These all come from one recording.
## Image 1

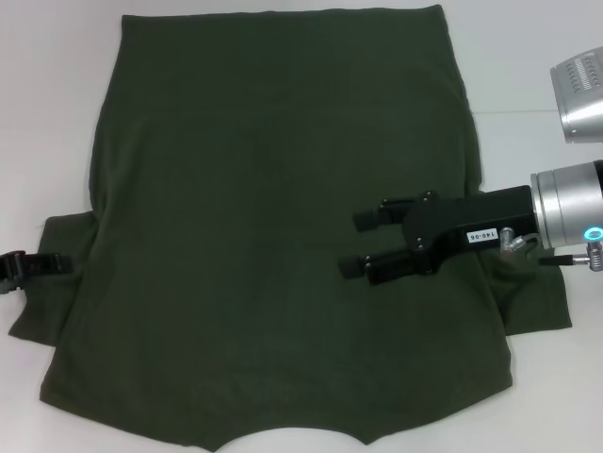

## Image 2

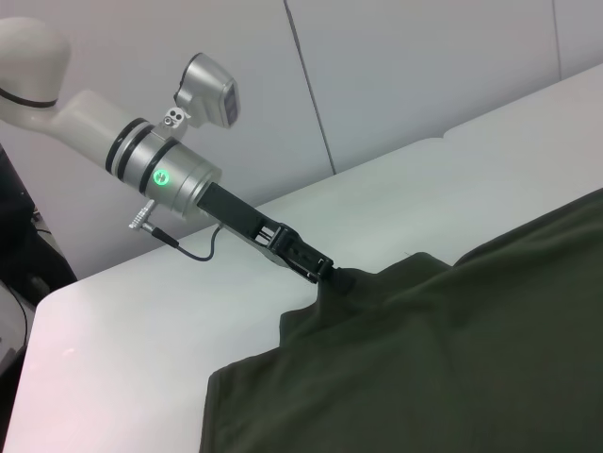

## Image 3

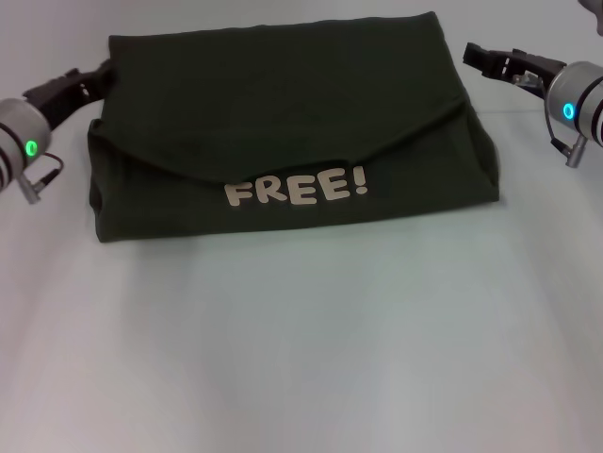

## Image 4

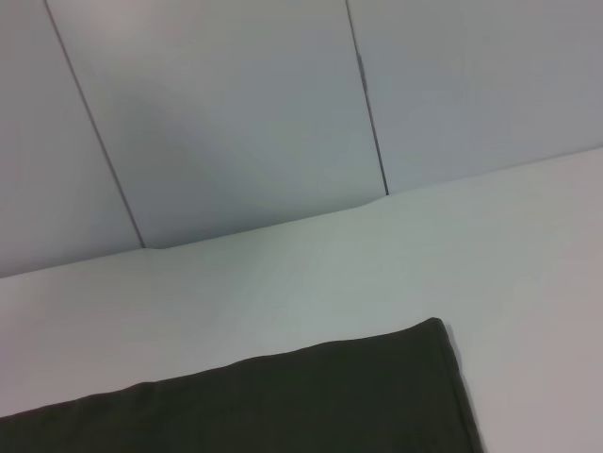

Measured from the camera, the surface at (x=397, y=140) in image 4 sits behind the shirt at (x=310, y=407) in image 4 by 37.2cm.
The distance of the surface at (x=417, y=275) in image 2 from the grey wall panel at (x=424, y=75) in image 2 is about 40.2cm.
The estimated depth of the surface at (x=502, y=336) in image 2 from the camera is 42.6cm.
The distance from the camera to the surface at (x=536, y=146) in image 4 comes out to 81.5cm.
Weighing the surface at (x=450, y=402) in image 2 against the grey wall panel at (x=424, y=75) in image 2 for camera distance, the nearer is the surface at (x=450, y=402) in image 2.
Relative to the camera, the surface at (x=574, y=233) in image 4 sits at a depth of 60.8cm.
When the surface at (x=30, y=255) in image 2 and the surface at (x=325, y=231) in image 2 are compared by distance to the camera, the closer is the surface at (x=325, y=231) in image 2.
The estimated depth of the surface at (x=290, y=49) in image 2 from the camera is 75.7cm.
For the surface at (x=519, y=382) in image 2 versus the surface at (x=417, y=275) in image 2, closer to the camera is the surface at (x=519, y=382) in image 2.
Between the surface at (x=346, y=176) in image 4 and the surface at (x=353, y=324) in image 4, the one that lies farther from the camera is the surface at (x=346, y=176) in image 4.
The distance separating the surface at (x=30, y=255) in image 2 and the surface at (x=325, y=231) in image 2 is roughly 122.0cm.
